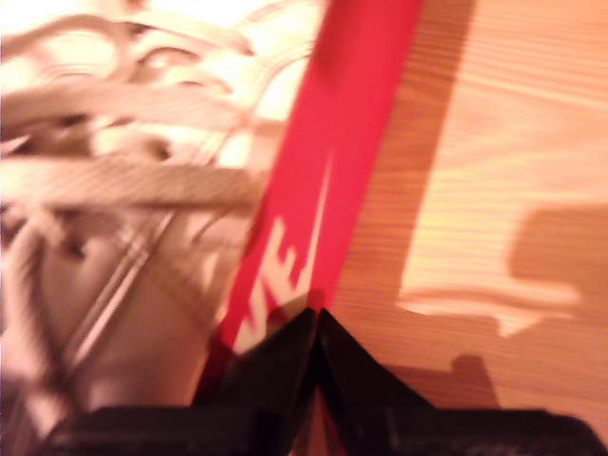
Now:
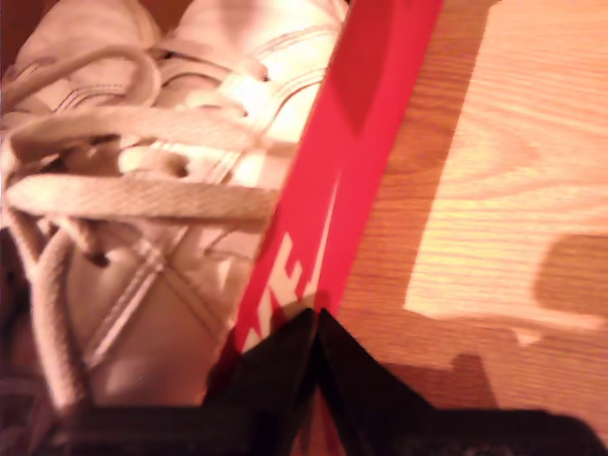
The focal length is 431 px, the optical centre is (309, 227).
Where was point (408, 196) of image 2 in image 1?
[402, 174]
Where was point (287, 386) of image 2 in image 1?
on the gripper
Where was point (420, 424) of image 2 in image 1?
on the gripper
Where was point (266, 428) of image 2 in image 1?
on the gripper
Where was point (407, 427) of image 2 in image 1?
on the gripper
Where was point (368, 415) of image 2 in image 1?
on the gripper
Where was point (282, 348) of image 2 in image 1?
on the gripper
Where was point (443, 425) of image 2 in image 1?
on the gripper
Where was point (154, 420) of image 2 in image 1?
on the gripper
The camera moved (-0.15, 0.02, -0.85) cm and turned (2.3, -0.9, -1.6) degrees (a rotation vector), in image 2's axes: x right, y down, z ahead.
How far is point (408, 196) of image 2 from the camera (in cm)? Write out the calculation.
Same point in image 1: (402, 174)
Lens distortion: small
With the camera's turn undone = (402, 174) rotated by (-2.3, 0.9, 1.6) degrees = (410, 194)
Disparity in x = 410 − 408 = 2 px, too small to triangulate
Depth ≈ 17.8 cm
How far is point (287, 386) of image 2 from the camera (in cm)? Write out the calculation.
Same point in image 1: it moves with the camera, so can't triangulate
Depth ≈ 8.6 cm
